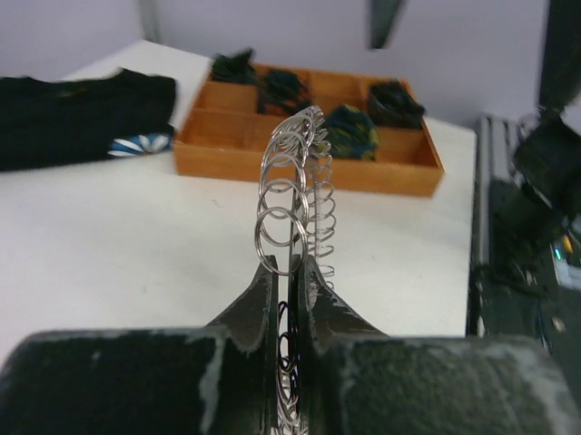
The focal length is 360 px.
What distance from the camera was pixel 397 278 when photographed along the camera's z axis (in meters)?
0.39

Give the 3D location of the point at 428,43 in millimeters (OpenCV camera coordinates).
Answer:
(234, -305, 618)

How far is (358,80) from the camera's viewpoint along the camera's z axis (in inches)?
24.31

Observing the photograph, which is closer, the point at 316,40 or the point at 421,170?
the point at 421,170

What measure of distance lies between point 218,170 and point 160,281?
165mm

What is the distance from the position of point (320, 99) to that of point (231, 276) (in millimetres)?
322

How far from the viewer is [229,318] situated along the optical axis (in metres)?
0.08

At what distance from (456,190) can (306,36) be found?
0.42 meters

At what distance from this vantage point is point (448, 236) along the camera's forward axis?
17.19 inches

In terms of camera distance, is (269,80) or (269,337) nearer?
(269,337)

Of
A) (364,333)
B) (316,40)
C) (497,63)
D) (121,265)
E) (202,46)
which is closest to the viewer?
(364,333)

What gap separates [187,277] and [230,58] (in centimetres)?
36.2

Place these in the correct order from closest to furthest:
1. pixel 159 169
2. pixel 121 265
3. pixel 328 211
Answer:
pixel 121 265 < pixel 328 211 < pixel 159 169

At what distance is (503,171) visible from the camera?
0.54 metres

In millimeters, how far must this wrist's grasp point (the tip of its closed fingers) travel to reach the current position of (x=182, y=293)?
232

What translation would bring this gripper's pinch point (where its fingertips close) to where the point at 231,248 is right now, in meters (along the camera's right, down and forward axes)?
(-0.068, 0.016, 0.242)

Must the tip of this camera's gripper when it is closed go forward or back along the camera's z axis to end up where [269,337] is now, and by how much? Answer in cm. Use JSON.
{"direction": "back", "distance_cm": 7.1}

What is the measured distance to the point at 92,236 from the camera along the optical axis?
38.3 cm

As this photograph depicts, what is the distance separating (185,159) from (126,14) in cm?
49.1

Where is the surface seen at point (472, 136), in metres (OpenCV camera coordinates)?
(0.308, -0.141, 0.615)

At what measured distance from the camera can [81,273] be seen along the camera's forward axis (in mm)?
350

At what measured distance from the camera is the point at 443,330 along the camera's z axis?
1.137 ft

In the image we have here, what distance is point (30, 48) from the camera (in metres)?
0.57

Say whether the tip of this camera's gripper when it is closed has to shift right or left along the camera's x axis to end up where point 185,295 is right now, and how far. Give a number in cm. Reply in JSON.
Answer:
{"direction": "left", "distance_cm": 10.5}

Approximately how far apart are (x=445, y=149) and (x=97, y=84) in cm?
57.1

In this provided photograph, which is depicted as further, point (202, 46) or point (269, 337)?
point (202, 46)

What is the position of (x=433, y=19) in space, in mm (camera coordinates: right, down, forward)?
(232, -334, 591)
